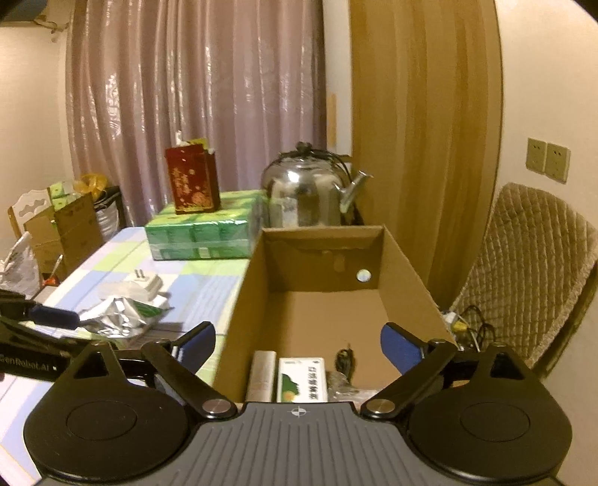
Please give distance of the point at (298, 90) from the point at (141, 55). Use millimetres. Format: JSON

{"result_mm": 1006}

Please give distance of the point at (379, 311) from the point at (483, 89). Use millimetres. Format: JSON

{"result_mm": 751}

Please give distance of the point at (325, 24) from the point at (200, 387). Use millimetres. Format: JSON

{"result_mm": 1585}

Range to the point at (141, 55)? Use millimetres. Format: JSON

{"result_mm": 1140}

Is the point at (325, 24) nearer the camera than the point at (298, 90) is? Format: JSON

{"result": true}

I want the depth gap: how far behind the point at (379, 311) is the point at (452, 221)? Use millimetres. Format: JSON

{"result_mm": 346}

Can you tell if the point at (200, 387) is closer to the camera than the point at (483, 89)? Format: JSON

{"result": true}

